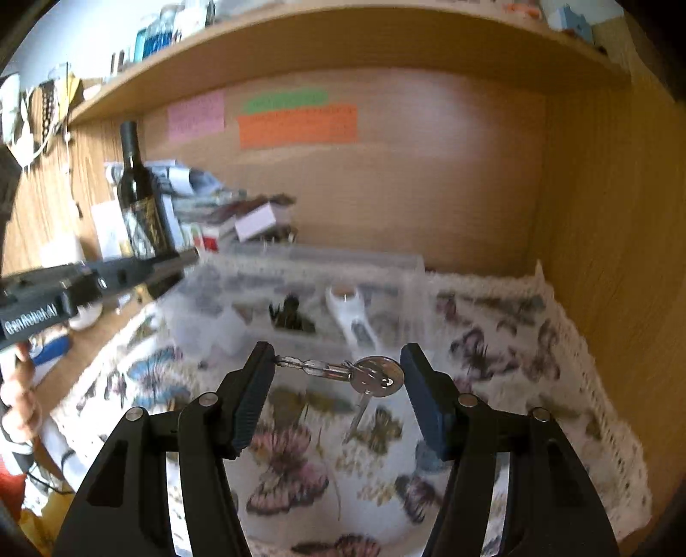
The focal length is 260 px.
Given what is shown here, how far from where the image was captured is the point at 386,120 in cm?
33.6

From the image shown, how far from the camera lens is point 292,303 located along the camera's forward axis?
1.060 feet

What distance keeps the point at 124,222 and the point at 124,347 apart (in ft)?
0.59

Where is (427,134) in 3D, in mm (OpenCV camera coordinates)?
(136, -224, 334)

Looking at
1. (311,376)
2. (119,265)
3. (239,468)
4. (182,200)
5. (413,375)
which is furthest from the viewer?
(182,200)

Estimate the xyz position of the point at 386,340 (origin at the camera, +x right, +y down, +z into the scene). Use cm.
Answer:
(5.5, 6.2, 28.2)

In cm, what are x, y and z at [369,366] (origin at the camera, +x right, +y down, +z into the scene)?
(1.5, 3.7, 11.6)

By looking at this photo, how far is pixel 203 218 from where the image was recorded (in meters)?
0.36

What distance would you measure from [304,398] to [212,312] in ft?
0.60

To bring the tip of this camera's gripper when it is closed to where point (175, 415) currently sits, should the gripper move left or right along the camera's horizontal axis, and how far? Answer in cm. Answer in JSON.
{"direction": "left", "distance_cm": 5.5}

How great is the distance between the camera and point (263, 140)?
1.264 ft

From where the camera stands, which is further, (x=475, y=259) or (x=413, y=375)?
(x=475, y=259)

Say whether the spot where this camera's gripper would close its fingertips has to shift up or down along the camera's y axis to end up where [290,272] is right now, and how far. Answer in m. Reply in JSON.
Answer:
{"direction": "up", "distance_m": 0.054}

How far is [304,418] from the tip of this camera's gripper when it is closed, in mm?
108

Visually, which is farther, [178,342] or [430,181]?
[430,181]

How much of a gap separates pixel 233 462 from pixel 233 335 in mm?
155

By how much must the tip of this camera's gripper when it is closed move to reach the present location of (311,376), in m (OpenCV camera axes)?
(-0.025, 0.051, 0.110)

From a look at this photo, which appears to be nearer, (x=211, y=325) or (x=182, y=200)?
(x=211, y=325)

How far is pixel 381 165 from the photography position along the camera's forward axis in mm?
376

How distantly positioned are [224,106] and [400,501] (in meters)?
0.57

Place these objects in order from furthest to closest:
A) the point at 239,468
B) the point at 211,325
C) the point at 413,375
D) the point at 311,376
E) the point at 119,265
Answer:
1. the point at 211,325
2. the point at 311,376
3. the point at 239,468
4. the point at 119,265
5. the point at 413,375

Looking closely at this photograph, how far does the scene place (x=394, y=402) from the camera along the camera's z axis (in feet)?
0.70

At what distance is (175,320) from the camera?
0.31 meters

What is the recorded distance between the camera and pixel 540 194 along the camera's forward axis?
0.32m

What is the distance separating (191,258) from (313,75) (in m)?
0.34

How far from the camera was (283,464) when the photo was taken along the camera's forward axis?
165mm

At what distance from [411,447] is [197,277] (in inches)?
14.89
